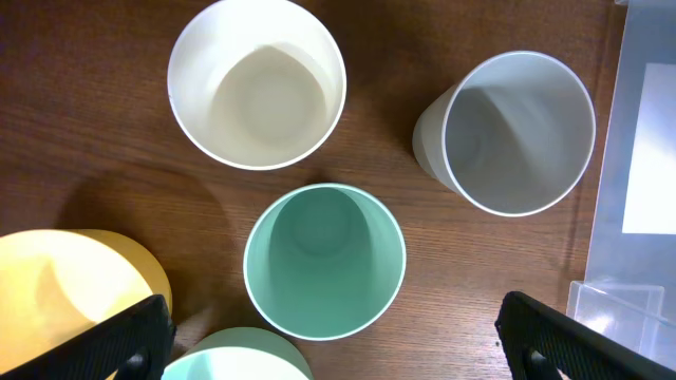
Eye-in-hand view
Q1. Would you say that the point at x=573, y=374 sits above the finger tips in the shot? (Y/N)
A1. N.

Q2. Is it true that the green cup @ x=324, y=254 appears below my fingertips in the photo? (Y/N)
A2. N.

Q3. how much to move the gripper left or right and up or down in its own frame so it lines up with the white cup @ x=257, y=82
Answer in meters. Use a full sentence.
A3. The alignment correction needed for the white cup @ x=257, y=82 in the end effector's frame is 0.054 meters left and 0.037 meters up.

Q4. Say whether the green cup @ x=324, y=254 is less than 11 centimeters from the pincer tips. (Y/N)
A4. N

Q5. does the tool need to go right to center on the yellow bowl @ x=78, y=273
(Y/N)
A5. N

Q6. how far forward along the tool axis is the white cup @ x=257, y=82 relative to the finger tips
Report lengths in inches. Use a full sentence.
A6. The gripper's remaining advance to be level with the white cup @ x=257, y=82 is 6.5 inches.

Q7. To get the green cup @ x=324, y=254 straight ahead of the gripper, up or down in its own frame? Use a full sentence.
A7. In the tool frame, pointing straight at the green cup @ x=324, y=254 requires the gripper to move down.

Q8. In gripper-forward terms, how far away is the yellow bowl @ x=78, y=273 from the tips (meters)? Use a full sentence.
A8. Looking down the gripper's axis, the fingertips are behind the yellow bowl @ x=78, y=273 by 0.116 meters.

